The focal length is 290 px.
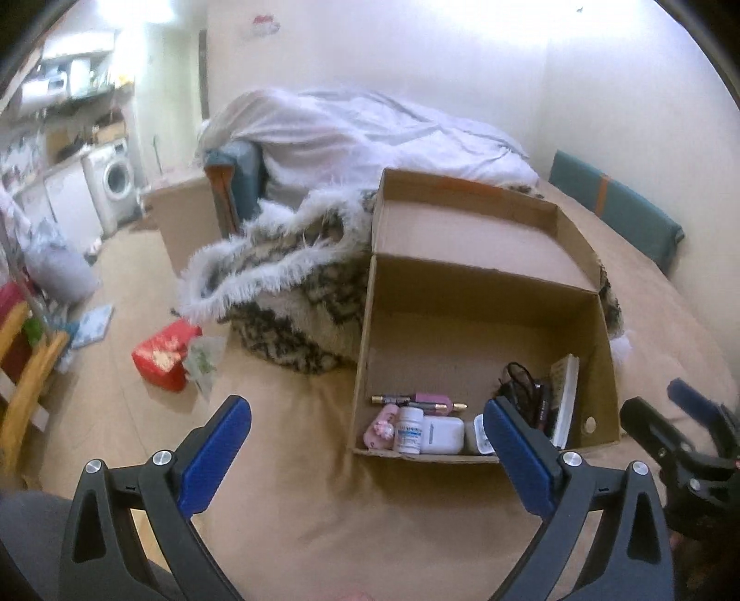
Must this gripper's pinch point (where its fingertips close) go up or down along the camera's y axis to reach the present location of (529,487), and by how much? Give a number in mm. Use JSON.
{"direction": "down", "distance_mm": 19}

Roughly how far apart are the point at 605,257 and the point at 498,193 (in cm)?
63.4

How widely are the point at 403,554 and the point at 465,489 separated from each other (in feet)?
0.30

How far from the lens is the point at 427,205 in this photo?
0.39 metres

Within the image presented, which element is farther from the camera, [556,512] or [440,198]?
[440,198]

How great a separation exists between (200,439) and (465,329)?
1.076 feet

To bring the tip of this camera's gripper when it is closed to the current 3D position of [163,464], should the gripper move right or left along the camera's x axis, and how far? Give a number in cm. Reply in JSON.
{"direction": "left", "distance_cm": 6.0}

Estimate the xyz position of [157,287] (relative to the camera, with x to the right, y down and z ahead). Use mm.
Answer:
(-1093, -138, 1184)

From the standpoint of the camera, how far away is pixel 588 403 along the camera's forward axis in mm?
252

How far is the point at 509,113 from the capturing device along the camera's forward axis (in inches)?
50.97

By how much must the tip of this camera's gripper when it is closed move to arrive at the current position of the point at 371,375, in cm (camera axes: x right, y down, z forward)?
(0.5, 3.5, 18.8)

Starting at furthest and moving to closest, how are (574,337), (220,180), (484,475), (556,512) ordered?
(220,180) → (574,337) → (484,475) → (556,512)

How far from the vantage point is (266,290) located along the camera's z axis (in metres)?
0.32

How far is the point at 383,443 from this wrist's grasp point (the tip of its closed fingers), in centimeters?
16.9

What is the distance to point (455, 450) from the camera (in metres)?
0.26

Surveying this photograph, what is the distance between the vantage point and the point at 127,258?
1412 millimetres

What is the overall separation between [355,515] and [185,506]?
0.713ft

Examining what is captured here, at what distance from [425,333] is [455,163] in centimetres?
86.5

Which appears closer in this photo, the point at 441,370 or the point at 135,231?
the point at 441,370

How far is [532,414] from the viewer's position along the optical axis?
27.6 cm

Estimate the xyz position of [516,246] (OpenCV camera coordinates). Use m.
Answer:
(0.187, -0.085, 0.316)

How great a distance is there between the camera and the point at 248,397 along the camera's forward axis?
0.31 metres

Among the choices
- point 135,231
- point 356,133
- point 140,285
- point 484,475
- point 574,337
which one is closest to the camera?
point 484,475

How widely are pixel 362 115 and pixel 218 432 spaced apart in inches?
53.11

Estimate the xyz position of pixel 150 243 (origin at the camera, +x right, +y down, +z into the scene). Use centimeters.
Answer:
(-151.6, -49.3, 152.4)

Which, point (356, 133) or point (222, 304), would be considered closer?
point (222, 304)

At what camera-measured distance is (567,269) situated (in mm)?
291
